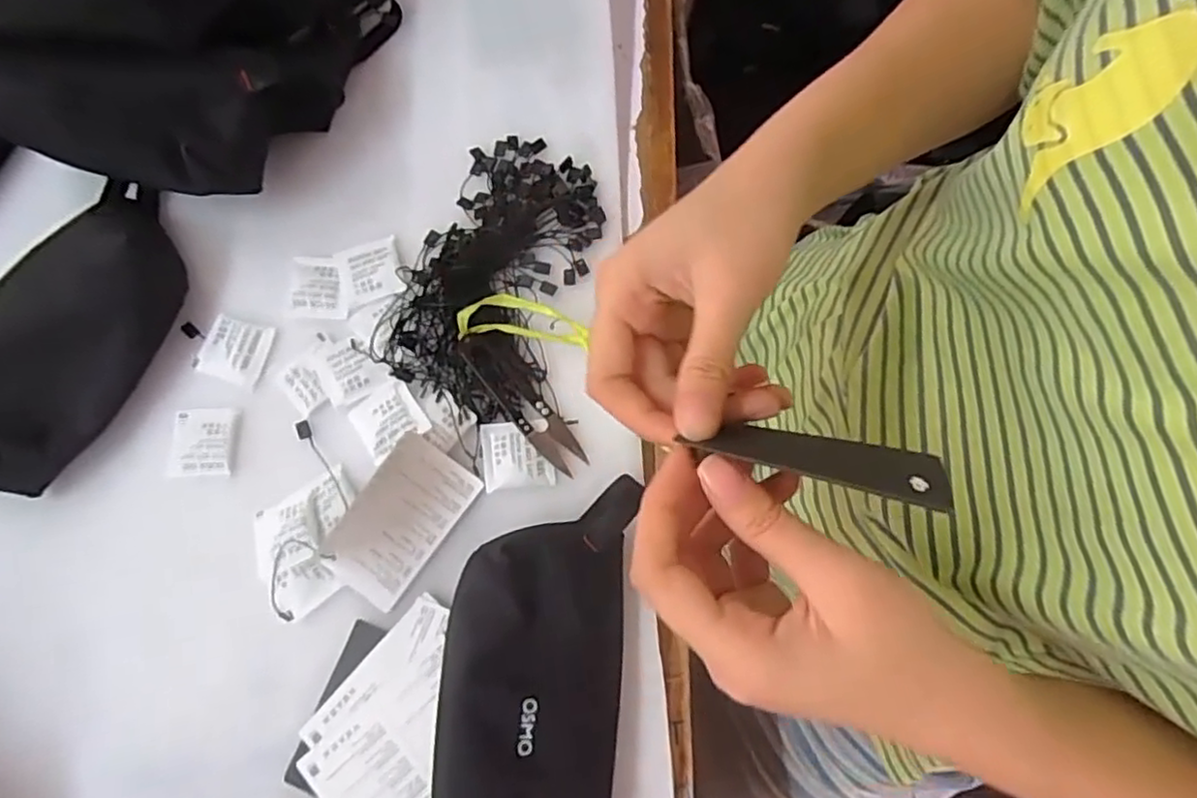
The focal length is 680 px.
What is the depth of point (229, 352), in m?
0.42
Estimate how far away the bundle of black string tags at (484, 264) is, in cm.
41.8
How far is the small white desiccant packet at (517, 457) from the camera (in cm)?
39.6
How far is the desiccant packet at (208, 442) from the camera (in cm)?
40.4
